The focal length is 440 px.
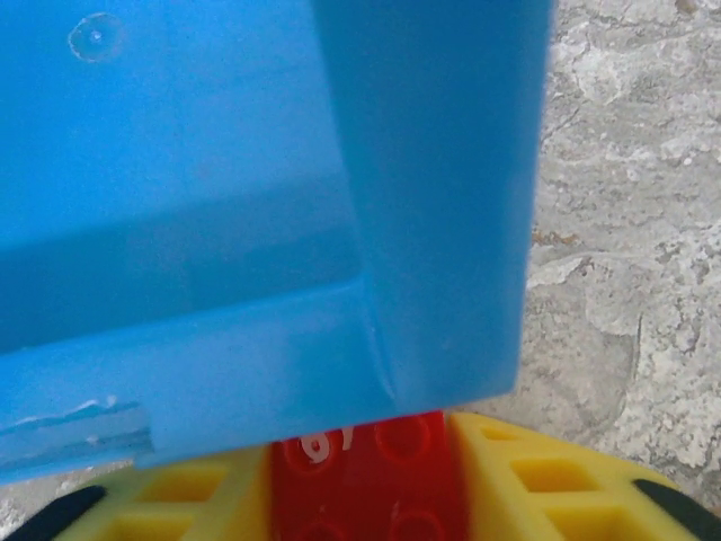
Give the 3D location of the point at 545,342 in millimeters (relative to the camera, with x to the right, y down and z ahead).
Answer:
(41, 16, 98)

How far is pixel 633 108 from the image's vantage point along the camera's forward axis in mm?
110

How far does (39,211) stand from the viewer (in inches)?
4.54

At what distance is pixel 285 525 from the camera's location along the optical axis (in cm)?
8.1

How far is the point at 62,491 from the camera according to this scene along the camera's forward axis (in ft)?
0.33

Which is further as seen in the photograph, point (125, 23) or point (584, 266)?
point (125, 23)

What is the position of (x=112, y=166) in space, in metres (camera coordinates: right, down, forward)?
(-0.067, -0.028, 0.116)

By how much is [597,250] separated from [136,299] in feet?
0.37

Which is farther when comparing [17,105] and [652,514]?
[17,105]

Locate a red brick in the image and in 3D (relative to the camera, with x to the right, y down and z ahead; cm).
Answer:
[366, 468], at (0.1, 3.6, 8.1)

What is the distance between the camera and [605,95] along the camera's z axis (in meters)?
0.11

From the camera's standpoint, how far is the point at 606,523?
5.9cm

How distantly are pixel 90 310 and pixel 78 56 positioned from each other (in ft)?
0.24

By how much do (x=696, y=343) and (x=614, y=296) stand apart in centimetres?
1.9

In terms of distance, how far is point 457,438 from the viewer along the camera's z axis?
84mm

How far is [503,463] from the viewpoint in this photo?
0.226 ft

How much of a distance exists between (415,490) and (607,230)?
0.07 metres
